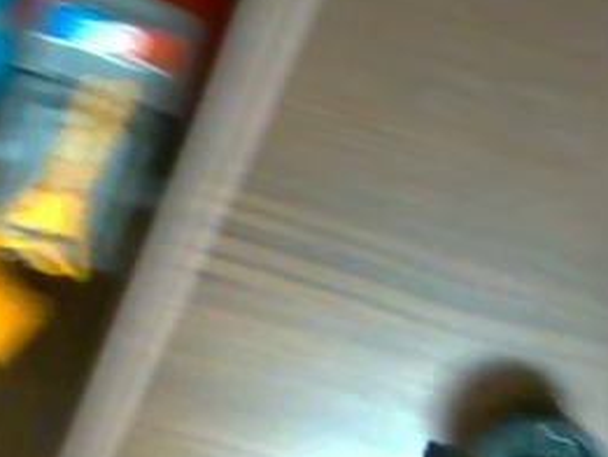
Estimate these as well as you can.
Is the surface at <196, 15> nearer the camera than the surface at <320, 252> is? Answer yes or no. yes
I'd like the distance from the camera to the surface at <50, 192>. Measure in m. 0.20
What depth would a depth sensor at the camera report for the surface at <85, 57>? Measure in m. 0.19
Compute the depth of the surface at <571, 113> in camera coordinates. Measure in m. 0.30
